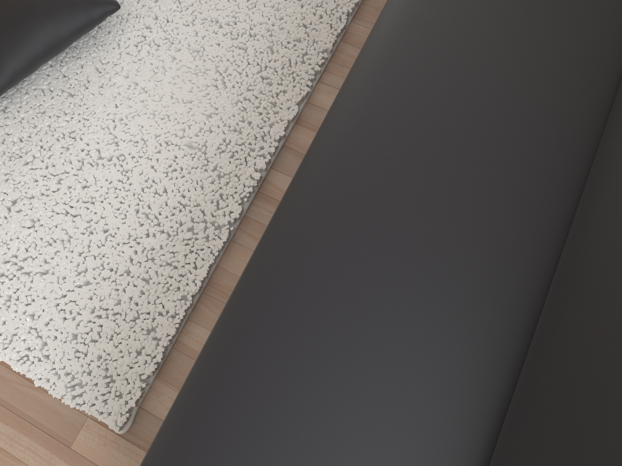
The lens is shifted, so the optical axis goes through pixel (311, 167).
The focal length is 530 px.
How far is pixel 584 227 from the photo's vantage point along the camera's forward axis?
1.03 m

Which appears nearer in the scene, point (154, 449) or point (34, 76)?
point (154, 449)

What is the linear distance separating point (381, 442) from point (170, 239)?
2.84ft

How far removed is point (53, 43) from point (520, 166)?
1472 millimetres

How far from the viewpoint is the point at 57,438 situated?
4.74 feet

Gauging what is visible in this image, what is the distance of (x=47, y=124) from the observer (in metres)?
1.74

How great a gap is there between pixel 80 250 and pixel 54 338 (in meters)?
0.25

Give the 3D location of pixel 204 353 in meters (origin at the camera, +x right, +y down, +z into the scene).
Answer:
(-0.21, 0.37, 1.06)

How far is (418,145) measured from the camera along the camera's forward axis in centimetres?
117

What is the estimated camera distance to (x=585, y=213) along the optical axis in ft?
3.44

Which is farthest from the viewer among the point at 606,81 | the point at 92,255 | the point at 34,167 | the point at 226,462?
the point at 34,167

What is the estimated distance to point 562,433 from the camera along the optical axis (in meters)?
0.84

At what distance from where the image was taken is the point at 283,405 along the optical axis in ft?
3.28

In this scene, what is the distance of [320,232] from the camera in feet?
3.66

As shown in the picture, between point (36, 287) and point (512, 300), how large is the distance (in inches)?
51.2

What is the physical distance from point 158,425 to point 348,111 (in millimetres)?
988

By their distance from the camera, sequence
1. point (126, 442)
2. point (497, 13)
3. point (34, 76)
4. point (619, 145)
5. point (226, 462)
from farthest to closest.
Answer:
point (34, 76) → point (126, 442) → point (497, 13) → point (619, 145) → point (226, 462)

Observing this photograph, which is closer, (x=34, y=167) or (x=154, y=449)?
(x=154, y=449)

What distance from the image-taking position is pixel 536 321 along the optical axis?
1026mm

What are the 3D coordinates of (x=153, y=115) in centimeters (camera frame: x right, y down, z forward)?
(-52, -17, 175)

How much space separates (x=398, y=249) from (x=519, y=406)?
0.35 m

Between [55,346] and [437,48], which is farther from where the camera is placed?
[55,346]

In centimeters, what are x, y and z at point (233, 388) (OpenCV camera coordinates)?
(-15, 42, 102)
